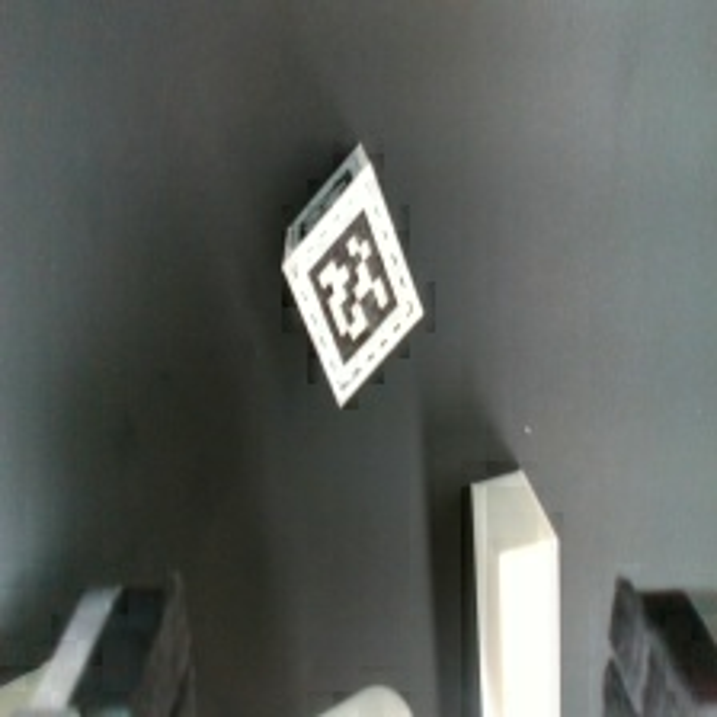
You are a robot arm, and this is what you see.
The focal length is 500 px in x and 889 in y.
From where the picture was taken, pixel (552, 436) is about 20 centimetres away.
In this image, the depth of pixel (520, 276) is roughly 19 centimetres.
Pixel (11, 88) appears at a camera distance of 16 centimetres.
